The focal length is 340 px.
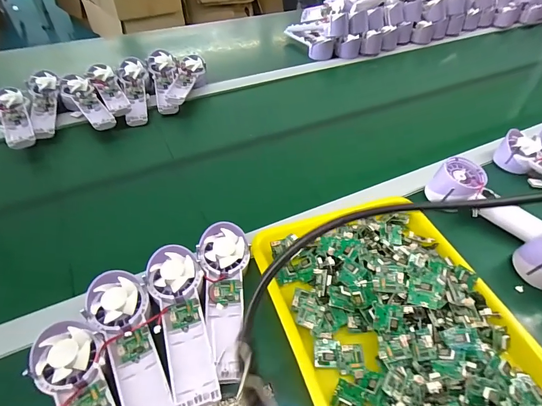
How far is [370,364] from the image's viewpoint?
376mm

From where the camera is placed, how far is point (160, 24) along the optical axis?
2.201m

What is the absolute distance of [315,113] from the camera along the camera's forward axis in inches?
41.35

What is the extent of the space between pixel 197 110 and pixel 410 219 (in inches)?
21.05

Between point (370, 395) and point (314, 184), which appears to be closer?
point (370, 395)

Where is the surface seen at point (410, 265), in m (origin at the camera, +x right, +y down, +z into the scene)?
(0.165, 0.074, 0.397)

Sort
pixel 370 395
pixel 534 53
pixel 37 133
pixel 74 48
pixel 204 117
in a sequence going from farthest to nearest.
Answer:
1. pixel 534 53
2. pixel 74 48
3. pixel 204 117
4. pixel 37 133
5. pixel 370 395

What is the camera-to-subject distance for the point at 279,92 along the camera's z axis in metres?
0.972

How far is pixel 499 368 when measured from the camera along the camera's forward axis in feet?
1.066

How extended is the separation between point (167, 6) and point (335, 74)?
1.668 metres

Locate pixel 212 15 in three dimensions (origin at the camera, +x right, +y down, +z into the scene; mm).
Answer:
(-416, -1332, 2390)

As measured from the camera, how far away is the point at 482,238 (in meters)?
0.480

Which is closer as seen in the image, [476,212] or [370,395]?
[370,395]

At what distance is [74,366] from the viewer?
1.036 ft

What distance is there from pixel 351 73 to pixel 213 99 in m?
0.442

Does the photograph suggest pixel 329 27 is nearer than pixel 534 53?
Yes

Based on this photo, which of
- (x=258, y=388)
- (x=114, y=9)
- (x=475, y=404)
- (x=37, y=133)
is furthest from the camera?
(x=114, y=9)

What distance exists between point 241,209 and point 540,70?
53.36 inches

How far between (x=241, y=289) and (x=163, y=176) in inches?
17.88

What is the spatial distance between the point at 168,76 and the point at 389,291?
2.100ft

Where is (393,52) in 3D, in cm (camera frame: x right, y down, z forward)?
(34.8, -42.5, 95.2)

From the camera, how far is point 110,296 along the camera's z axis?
35.9cm

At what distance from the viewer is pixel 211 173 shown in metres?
0.891
